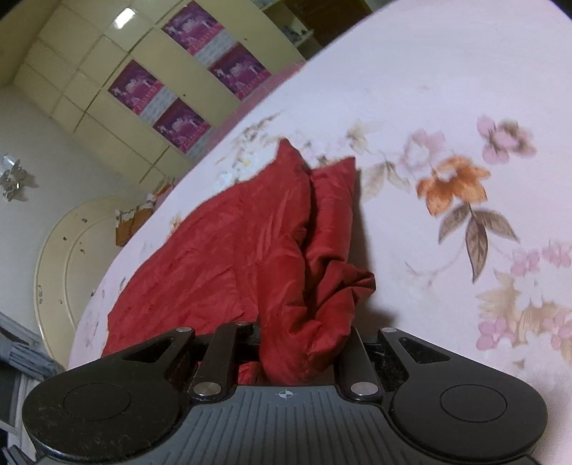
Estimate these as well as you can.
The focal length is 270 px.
Q1. What depth would a depth sensor at the camera report for the bedsheet at (447, 107), in meters? Tell me briefly.
A1. The bedsheet at (447, 107) sits 0.23 m from the camera.

Q2. Find the distance between the cream rounded headboard at (61, 258) and the camera. [meters] Tell me briefly.
A2. The z-distance from the camera to the cream rounded headboard at (61, 258) is 1.27 m.

Q3. distance from the point at (192, 69) to the point at (115, 206), in meters? Tell me briefly.
A3. The distance of the point at (192, 69) from the point at (115, 206) is about 1.40 m.

Q4. Along the viewing direction, how far away is the point at (58, 216), in meters? Tell me briefly.
A4. The distance from the camera to the point at (58, 216) is 1.43 m.

Q5. Please determine whether the point at (478, 62) is closer to the camera than the point at (192, 69).
A5. yes

